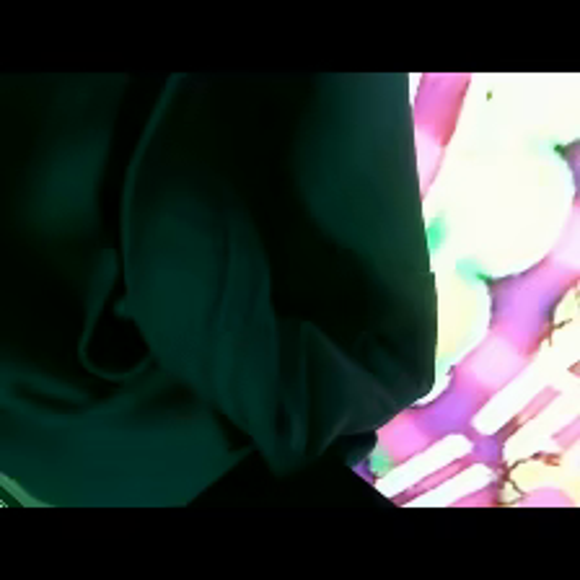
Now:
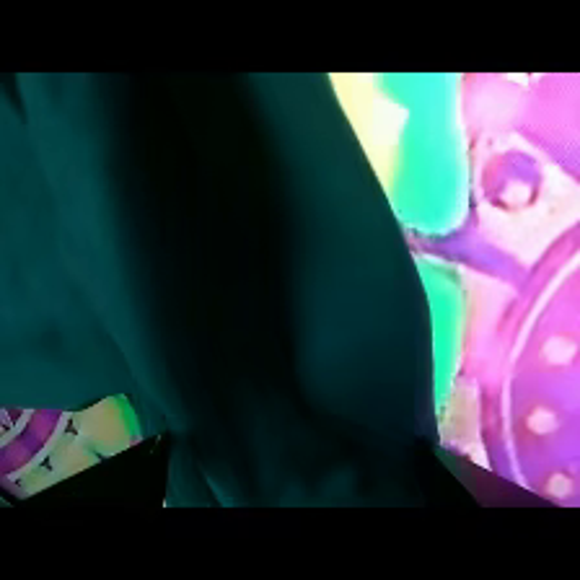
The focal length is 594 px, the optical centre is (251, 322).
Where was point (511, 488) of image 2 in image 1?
on the gripper
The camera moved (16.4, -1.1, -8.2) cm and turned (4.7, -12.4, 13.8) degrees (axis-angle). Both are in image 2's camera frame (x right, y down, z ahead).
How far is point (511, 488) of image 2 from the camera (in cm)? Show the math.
Same point in image 1: it moves with the camera, so can't triangulate
Depth by eye ≈ 14.6 cm
